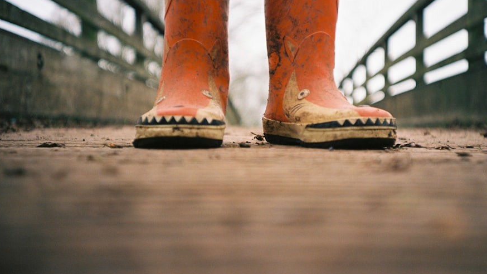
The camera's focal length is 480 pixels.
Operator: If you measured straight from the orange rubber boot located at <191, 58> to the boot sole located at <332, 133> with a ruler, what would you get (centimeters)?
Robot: Approximately 18.4 centimetres
